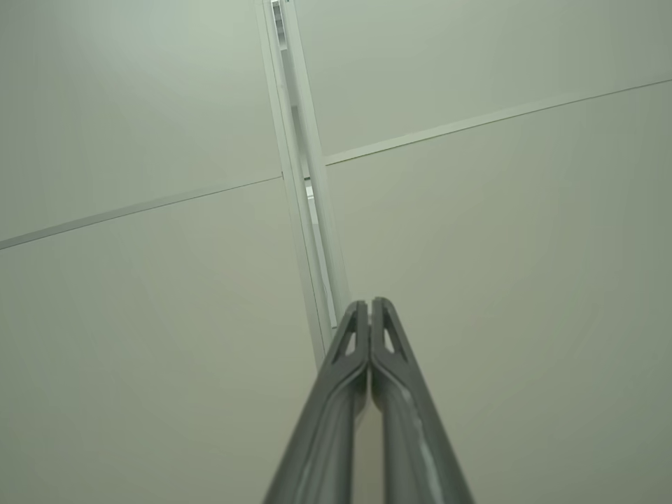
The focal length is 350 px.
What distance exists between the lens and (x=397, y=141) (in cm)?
59.2

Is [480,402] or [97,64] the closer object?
[480,402]

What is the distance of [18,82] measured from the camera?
2.241ft

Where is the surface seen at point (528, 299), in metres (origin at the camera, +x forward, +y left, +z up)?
(0.516, -0.300, -0.074)

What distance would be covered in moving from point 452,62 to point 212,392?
694 mm

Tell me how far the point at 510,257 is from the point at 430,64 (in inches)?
14.32

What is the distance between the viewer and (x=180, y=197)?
62.3 centimetres

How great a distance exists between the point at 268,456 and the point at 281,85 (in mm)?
615

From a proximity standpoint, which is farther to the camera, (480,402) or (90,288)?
(90,288)

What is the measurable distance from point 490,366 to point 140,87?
2.512 feet

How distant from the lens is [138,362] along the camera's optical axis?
0.61 meters

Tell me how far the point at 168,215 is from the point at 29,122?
33.2cm

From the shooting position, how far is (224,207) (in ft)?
2.04

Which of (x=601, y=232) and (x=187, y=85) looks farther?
(x=187, y=85)

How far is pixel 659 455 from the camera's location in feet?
1.41

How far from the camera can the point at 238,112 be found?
0.62 m

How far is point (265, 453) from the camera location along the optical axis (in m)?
0.55

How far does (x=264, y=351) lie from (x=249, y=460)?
0.545 ft

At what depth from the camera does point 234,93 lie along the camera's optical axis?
2.037 feet

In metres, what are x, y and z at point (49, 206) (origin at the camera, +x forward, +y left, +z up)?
(0.642, 0.506, 0.080)

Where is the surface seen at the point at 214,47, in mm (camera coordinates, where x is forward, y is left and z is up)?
(635, 218, 368)
